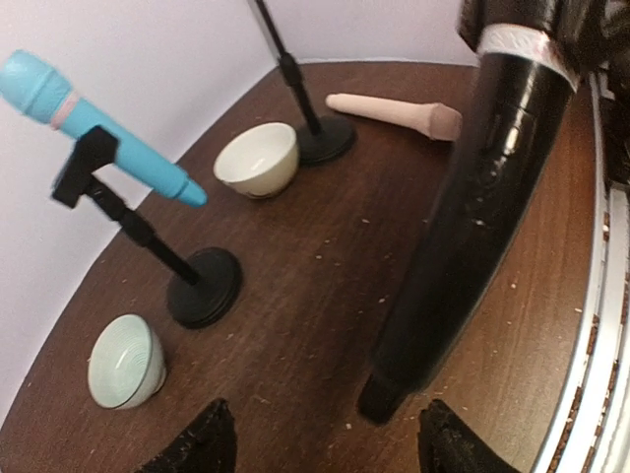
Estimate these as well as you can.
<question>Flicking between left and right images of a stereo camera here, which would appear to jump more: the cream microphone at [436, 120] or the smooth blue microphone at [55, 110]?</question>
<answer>the smooth blue microphone</answer>
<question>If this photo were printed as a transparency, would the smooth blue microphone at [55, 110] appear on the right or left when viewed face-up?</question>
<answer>left</answer>
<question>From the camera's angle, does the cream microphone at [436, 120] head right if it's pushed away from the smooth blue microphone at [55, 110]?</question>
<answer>yes</answer>
